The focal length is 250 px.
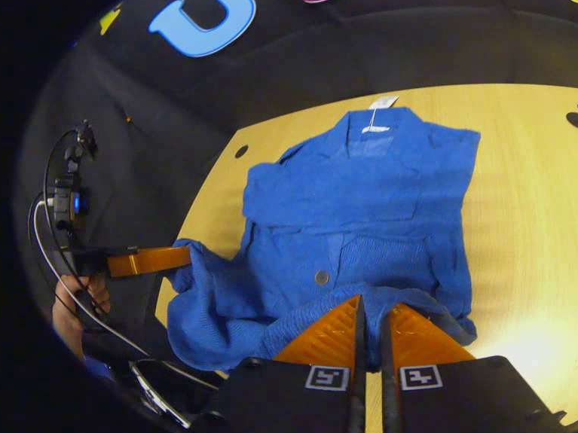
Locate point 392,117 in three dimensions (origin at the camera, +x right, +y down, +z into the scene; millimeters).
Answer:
(187, -219, 397)

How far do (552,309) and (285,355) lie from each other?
27.2 centimetres

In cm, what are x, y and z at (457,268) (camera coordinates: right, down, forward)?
(17.6, 6.7, 20.8)

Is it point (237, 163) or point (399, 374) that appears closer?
point (399, 374)

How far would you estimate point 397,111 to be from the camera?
39.0 cm

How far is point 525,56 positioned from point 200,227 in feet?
2.911

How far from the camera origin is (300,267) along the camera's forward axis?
33.4 centimetres

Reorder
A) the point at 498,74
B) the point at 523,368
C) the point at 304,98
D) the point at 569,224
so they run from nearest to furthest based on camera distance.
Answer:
the point at 523,368, the point at 569,224, the point at 498,74, the point at 304,98

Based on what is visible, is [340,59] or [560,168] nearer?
[560,168]

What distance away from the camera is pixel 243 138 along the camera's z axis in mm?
757

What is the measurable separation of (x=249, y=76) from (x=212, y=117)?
258 millimetres

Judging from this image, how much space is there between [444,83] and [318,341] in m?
0.585

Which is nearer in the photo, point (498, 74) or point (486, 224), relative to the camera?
point (486, 224)

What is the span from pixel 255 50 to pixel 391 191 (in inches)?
20.07

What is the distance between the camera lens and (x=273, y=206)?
40.1cm

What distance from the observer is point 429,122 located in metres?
0.344

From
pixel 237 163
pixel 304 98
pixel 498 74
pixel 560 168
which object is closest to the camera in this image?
pixel 560 168

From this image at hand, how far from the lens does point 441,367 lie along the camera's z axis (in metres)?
0.054

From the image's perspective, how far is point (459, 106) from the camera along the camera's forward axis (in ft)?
1.107

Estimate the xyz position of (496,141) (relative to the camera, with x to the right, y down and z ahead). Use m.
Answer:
(0.315, -0.138, 0.256)

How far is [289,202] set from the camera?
38.8cm

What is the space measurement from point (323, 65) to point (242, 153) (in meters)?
0.363

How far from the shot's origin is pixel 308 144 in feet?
1.649
